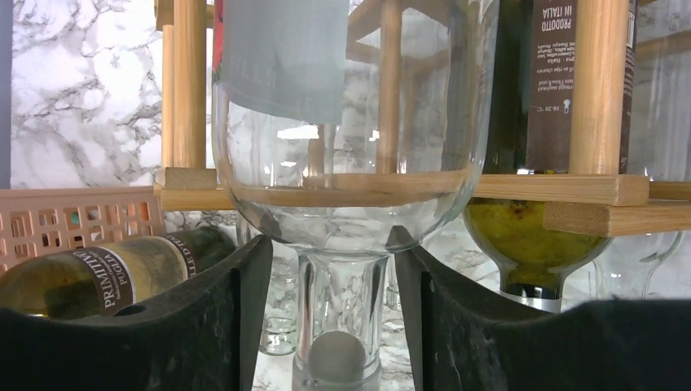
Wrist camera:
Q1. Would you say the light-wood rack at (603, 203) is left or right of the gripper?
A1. right

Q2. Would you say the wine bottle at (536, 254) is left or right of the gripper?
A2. right

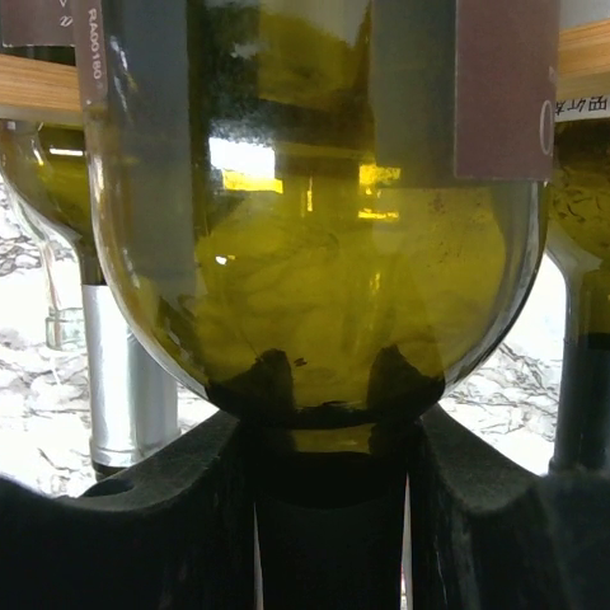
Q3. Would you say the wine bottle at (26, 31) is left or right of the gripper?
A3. left

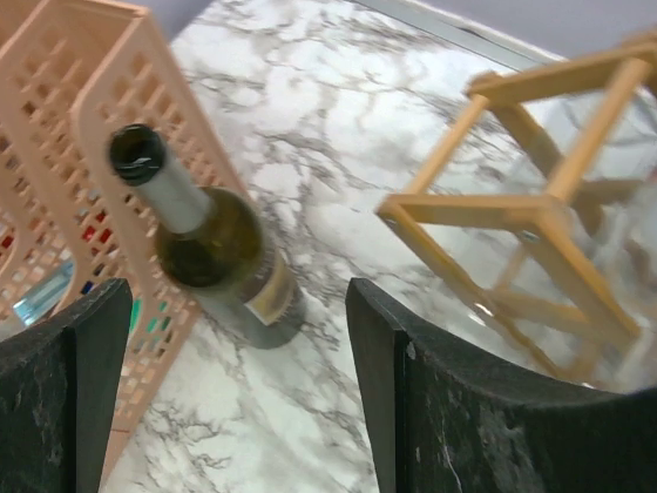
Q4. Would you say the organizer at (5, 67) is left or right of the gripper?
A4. left

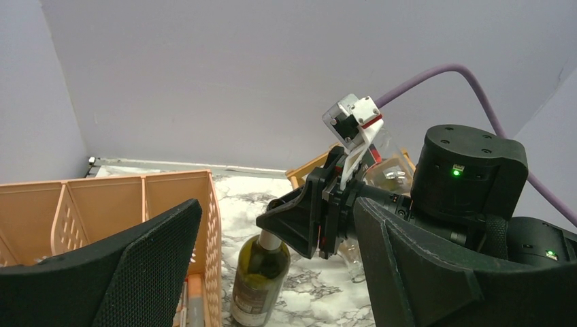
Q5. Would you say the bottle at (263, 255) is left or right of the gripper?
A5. left

